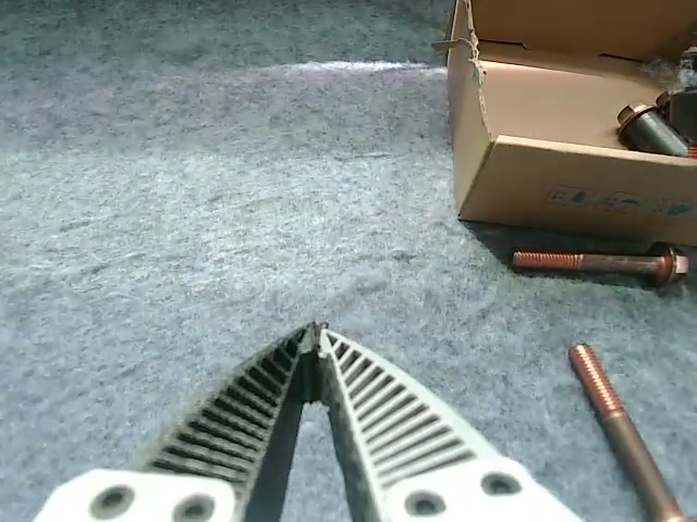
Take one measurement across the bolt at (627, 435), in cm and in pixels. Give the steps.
Real size ≈ 1.0 cm
Opposite edges: (612, 444), (636, 430)
Size in pixels = √((636 - 612)² + (444 - 430)²) = 28 px
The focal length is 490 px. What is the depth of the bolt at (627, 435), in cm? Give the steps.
Depth = focal length · real size / size in pixels = 490 · 1.0 / 28 = 17.5 cm
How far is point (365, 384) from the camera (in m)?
0.110
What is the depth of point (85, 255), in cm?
20.9
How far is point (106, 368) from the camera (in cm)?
18.3
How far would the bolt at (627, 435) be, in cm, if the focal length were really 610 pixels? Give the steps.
Depth = focal length · real size / size in pixels = 610 · 1.0 / 28 = 21.8 cm
